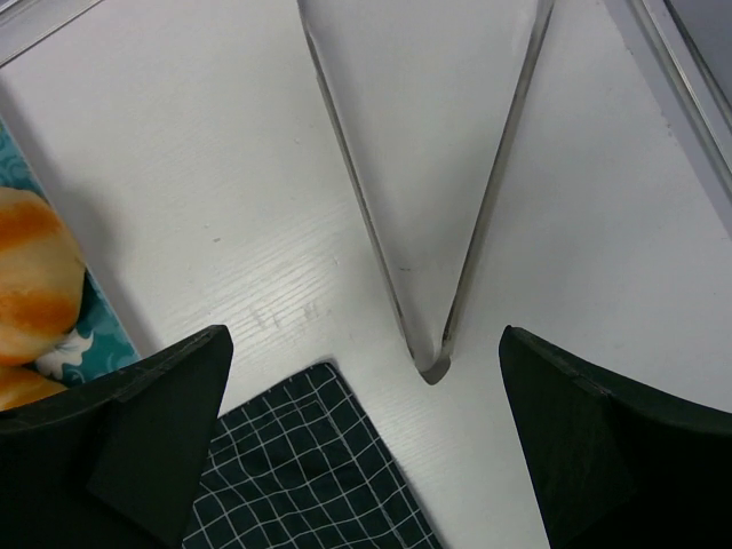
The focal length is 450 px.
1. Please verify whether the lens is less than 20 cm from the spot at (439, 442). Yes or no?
no
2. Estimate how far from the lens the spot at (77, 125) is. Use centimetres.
about 28.6 cm
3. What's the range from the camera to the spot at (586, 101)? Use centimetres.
about 26.7 cm
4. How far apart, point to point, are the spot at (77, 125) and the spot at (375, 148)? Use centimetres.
about 19.3 cm
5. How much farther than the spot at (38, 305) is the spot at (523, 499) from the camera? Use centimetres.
about 3.8 cm
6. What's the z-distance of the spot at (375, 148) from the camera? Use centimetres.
about 27.6 cm
